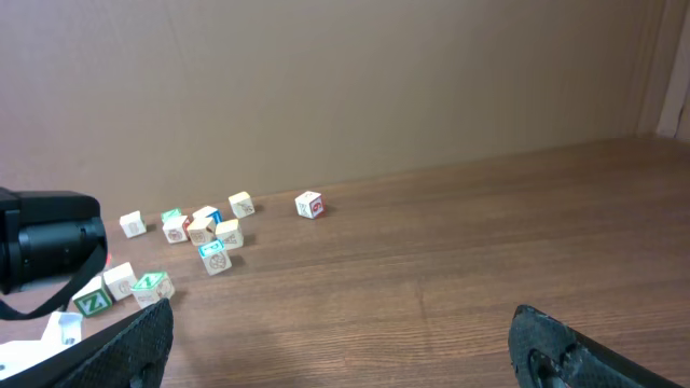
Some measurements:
Let me know the depth of point (306, 182). Round it. Answer in a sentence. The camera is 64 cm from point (306, 182).
Point (588, 123): more than 30 cm from the lens or not? Write 1 for yes and 0 for no. 1
Please tell me the depth of point (598, 275) as seen from the camera. Round it. Tell me briefly. Close to 33 cm.
Is distance camera to point (566, 347) smaller than 15 cm? Write 1 for yes and 0 for no. 1
Give me the depth of point (521, 291). Round it. Tell me briefly. 33 cm.
What's farther from the viewpoint: point (133, 77) or point (232, 279)? Answer in a sentence. Point (133, 77) is the farther one.
Any idea how far point (232, 279) is from point (566, 347)? Round it. Tell me briefly. Looks like 41 cm.
Compute the norm of the vector from point (133, 77) to point (598, 275). Round it. Tell me briefly. roughly 67 cm
